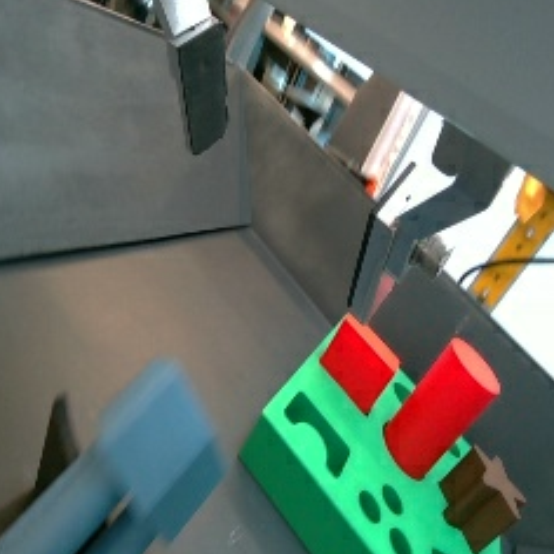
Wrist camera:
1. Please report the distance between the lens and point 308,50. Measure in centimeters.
Close to 218.8 centimeters.
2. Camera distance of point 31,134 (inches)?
About 13.6 inches.
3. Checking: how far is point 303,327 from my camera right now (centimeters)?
I'd estimate 52.6 centimeters.
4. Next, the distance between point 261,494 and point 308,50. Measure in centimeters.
About 220.7 centimeters.
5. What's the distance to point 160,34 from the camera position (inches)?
Approximately 19.3 inches.
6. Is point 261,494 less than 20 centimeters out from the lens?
nope
